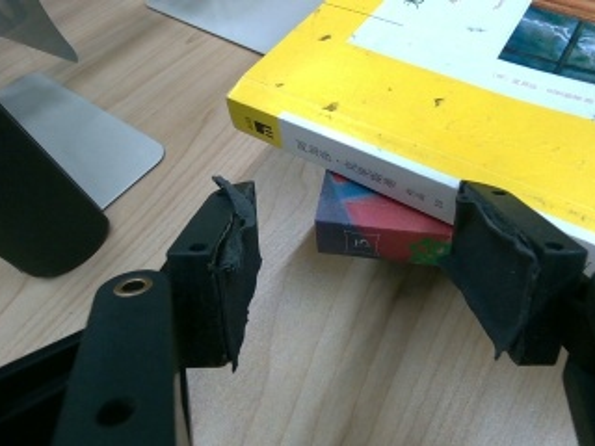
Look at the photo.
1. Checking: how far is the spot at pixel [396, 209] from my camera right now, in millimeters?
105 mm
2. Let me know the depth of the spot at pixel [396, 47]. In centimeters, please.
12.9 cm
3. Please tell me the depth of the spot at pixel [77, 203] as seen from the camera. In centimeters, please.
16.7 cm
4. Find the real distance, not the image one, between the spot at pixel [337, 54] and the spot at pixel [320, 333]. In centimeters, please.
9.7 cm
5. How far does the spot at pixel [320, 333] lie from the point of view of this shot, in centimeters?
14.8 cm
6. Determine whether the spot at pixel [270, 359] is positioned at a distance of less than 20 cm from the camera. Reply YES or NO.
YES
